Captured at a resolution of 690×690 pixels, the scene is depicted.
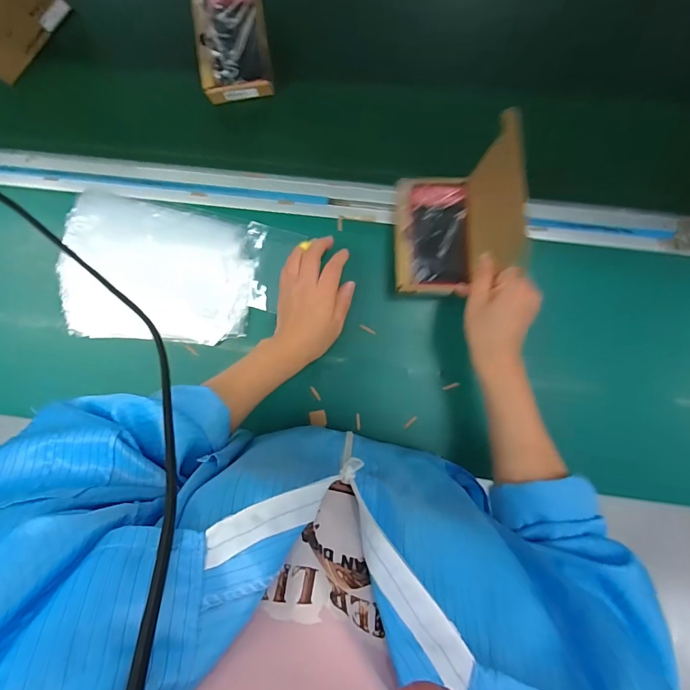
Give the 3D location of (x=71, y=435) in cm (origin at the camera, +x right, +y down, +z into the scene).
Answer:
(-18.6, 6.2, 27.6)

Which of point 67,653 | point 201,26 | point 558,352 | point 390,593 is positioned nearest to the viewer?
point 67,653

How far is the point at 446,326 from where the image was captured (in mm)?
501

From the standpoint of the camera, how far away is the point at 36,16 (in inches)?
19.57

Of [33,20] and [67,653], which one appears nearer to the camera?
[67,653]

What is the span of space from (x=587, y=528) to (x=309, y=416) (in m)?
0.303

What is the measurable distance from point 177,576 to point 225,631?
0.030 m

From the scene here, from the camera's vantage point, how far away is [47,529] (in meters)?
0.172

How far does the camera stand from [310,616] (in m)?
0.178

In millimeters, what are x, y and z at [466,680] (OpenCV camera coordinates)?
(49, 134, 163)

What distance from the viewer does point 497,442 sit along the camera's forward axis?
1.256ft

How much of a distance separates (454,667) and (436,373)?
365mm

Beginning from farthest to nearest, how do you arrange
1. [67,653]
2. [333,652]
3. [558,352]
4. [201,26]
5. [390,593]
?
[558,352] > [201,26] > [390,593] > [333,652] > [67,653]

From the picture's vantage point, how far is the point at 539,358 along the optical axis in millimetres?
899

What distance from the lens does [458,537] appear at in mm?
244

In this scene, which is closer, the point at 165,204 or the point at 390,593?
the point at 390,593

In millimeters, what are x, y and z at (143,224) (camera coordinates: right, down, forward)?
(-249, -148, 501)

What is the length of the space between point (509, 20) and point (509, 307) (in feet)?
1.995

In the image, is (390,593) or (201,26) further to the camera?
(201,26)

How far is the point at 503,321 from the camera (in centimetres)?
37.2

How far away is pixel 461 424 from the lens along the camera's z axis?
503 millimetres

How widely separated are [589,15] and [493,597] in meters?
0.801

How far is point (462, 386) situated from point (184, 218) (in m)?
0.402
